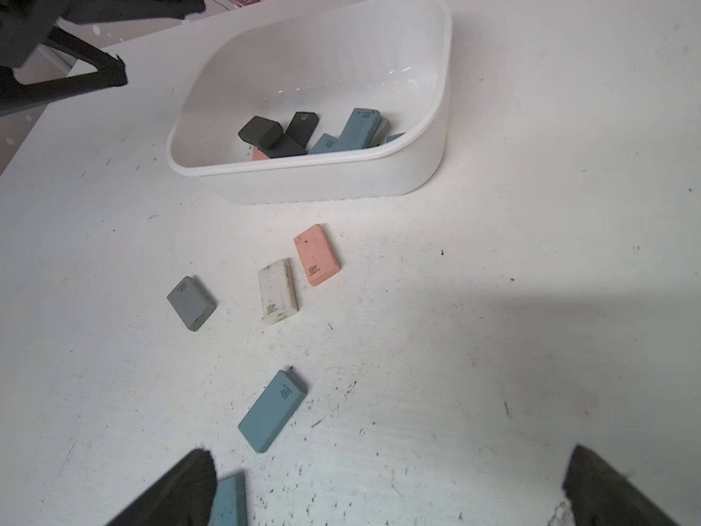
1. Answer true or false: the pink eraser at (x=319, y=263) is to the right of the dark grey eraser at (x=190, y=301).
True.
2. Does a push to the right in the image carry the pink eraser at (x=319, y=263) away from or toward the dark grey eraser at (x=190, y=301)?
Away from.
